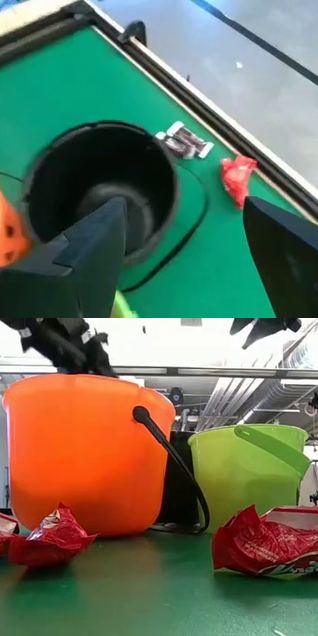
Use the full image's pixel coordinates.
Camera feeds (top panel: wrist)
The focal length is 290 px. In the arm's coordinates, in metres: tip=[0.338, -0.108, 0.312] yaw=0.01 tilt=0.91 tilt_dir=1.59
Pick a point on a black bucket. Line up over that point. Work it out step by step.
Black bucket: pixel (100, 191)
Spot straight below the gripper: (172, 299)
Offset right in the image ≈ -0.108 m
Offset up in the image ≈ 0.145 m
Image right, in the arm's axes = (cos(yaw), sin(yaw)) = (cos(0.01), sin(0.01)) = (1.000, 0.010)
Image up, in the arm's axes = (-sin(yaw), cos(yaw)) = (-0.010, 1.000)
Move = offset right × image right + offset up × image up = -0.108 × (1.000, 0.010) + 0.145 × (-0.010, 1.000) = (-0.109, 0.144) m
Target = tip + move = (0.338, -0.108) + (-0.109, 0.144) = (0.229, 0.036) m
Length of the move = √((-0.109)² + 0.144²) = 0.181 m
Lined up before the move (within 0.02 m)? 0.181 ≥ 0.02, so no
